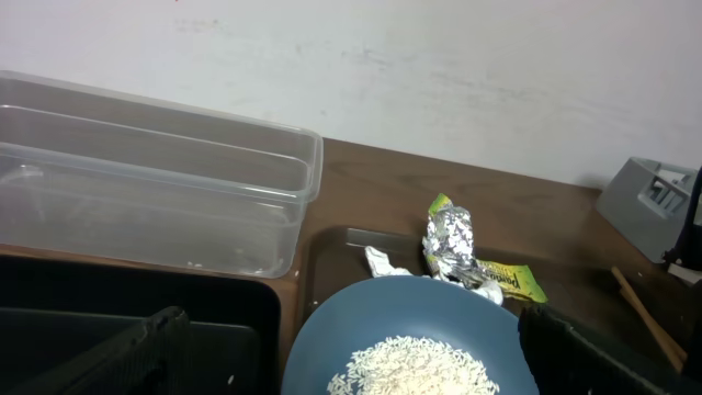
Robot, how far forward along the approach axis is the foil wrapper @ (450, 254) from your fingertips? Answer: 228 millimeters.
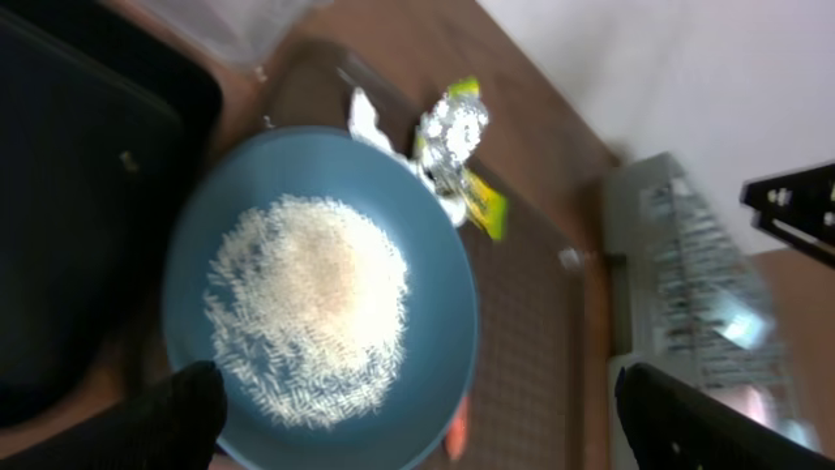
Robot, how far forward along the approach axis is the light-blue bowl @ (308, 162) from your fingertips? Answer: 194 millimeters.
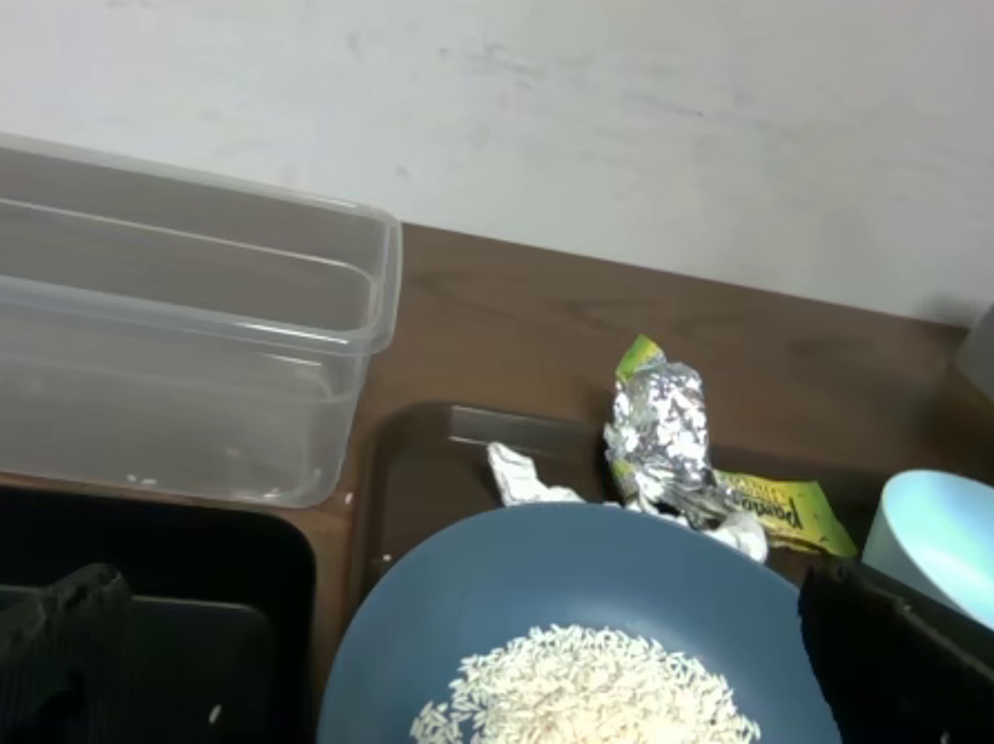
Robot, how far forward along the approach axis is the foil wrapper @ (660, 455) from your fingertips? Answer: 229 millimeters.
